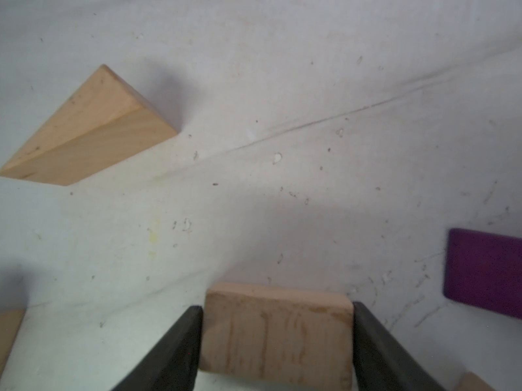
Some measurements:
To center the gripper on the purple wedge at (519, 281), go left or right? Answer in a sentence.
From the hand's current position, the purple wedge at (519, 281) is to the right.

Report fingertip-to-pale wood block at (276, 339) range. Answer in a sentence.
Right now, the pale wood block at (276, 339) is 14 mm from the gripper tips.

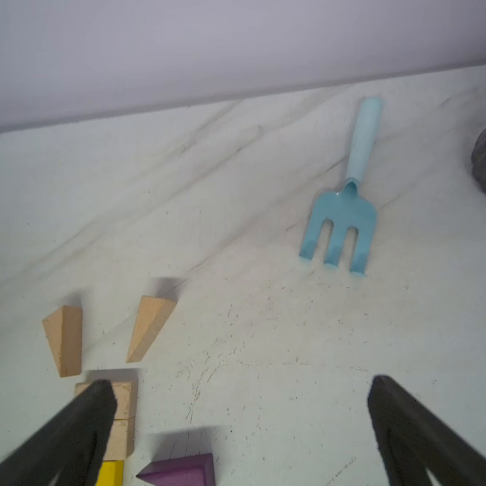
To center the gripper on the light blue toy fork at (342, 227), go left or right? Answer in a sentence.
From the hand's current position, the light blue toy fork at (342, 227) is to the right.

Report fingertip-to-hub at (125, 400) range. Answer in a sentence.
Right now, the hub at (125, 400) is 217 mm from the gripper tips.

